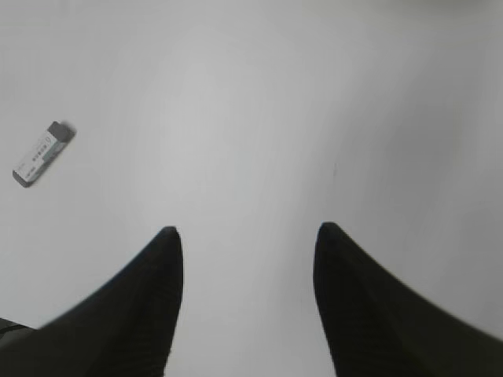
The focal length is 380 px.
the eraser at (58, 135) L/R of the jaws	left
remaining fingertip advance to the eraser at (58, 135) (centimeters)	19.3
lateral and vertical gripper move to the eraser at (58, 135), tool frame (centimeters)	14.5 left, 2.5 down
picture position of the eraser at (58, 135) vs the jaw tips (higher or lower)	higher
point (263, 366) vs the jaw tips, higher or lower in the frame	lower
